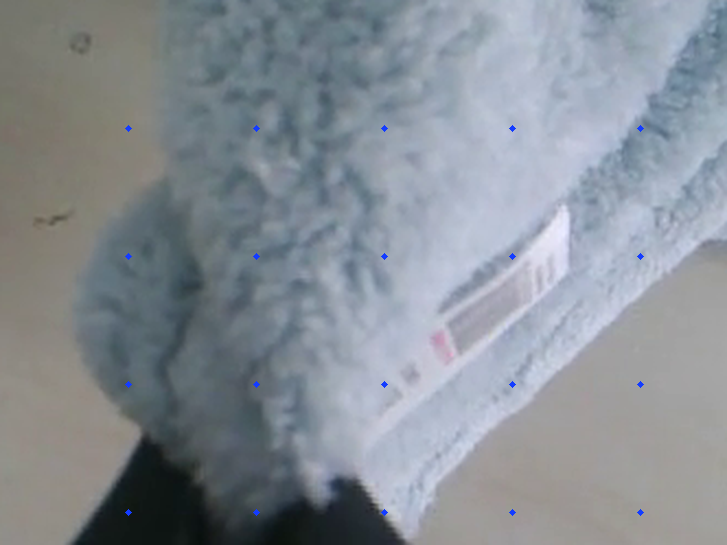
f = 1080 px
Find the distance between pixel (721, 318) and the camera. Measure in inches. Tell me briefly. Looking through the camera, pixel (721, 318) is about 10.0 inches away.
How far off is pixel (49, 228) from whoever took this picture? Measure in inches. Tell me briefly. From where the picture was taken, pixel (49, 228) is about 8.2 inches away.
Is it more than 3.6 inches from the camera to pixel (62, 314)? yep
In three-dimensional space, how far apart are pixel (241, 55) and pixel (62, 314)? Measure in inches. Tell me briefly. As the crow flies, pixel (241, 55) to pixel (62, 314) is 4.8 inches.
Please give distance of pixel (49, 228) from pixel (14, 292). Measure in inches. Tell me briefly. Pixel (14, 292) lies at a distance from pixel (49, 228) of about 0.6 inches.
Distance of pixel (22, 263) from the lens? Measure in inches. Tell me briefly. The distance between the lens and pixel (22, 263) is 8.2 inches.
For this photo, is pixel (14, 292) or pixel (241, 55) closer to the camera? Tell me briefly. Weighing pixel (14, 292) against pixel (241, 55) for camera distance, the nearer is pixel (241, 55).
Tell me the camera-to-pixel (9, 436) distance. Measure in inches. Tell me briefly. The distance from the camera to pixel (9, 436) is 8.6 inches.
